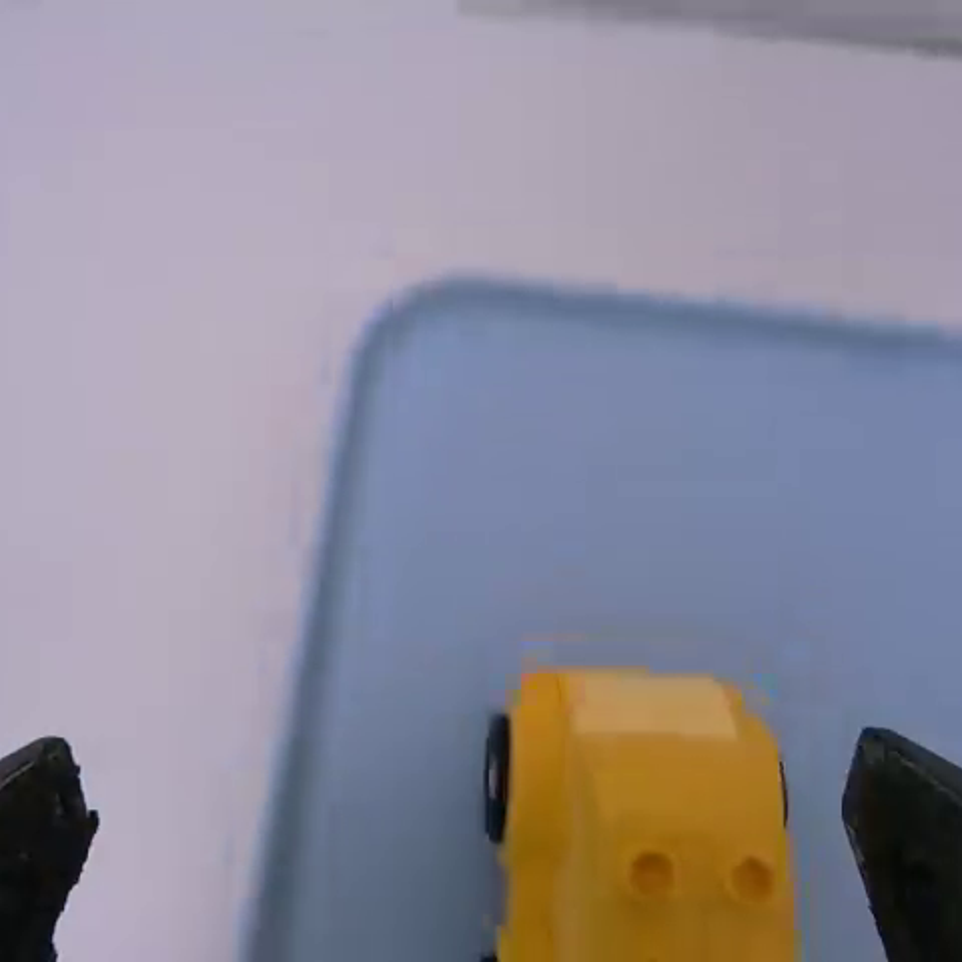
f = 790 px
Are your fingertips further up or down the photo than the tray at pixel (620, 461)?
down
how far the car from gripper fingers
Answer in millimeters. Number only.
57
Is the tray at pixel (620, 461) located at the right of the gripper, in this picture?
yes
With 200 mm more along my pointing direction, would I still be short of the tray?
no
